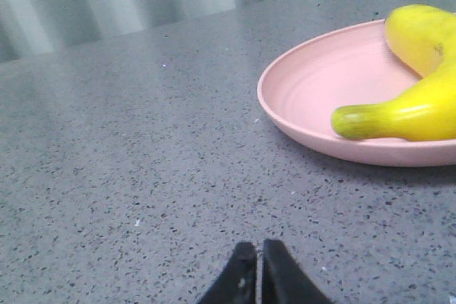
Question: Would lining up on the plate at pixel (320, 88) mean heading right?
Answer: Yep

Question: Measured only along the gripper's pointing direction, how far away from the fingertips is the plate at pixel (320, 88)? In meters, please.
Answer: 0.218

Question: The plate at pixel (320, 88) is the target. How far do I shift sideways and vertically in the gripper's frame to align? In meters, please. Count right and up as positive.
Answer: 0.054, 0.027

